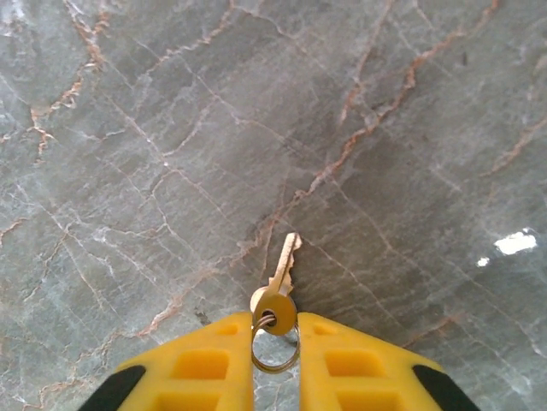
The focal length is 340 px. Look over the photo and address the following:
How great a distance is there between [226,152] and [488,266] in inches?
2.70

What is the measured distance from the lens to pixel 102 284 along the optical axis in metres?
0.11

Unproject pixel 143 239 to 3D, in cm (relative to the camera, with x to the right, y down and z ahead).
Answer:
(-4.0, 1.1, 10.0)

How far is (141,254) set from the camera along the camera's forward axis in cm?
10.2

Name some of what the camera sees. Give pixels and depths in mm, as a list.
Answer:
- small pale key (284, 261): 88 mm

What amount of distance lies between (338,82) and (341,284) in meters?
0.05

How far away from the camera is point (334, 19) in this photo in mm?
71

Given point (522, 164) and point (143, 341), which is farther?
point (143, 341)

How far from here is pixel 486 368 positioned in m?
0.08

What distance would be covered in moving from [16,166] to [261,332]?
0.304ft

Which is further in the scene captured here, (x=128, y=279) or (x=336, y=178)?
(x=128, y=279)

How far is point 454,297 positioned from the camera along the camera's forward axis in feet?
0.27

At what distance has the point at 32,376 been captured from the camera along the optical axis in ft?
0.44

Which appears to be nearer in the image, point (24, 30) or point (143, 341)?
point (24, 30)

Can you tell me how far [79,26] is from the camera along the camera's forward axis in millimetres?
86

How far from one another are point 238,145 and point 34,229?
0.08 m

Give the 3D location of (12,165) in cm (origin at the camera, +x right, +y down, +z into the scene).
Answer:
(-8.4, -1.2, 10.5)

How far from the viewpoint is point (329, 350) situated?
0.231 feet
